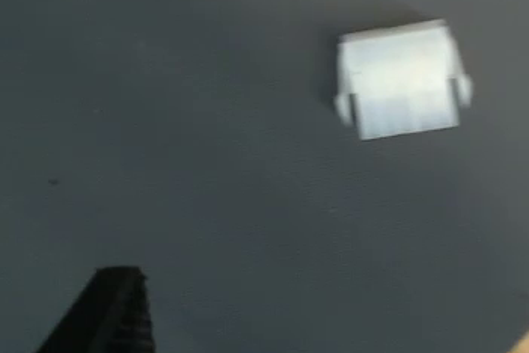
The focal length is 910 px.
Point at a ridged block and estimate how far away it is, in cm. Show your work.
Location: (400, 82)
Endpoints: (336, 91), (464, 70)
Size in the image = √((464 − 336)² + (91 − 70)²) = 130 px
Real size ≈ 3.0 cm
Distance from the camera = focal length × real size ÷ size in the image = 910 × 3.0 ÷ 130 = 21.0 cm
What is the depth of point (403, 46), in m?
0.21
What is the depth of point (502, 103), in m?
0.22
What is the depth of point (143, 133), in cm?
21.8
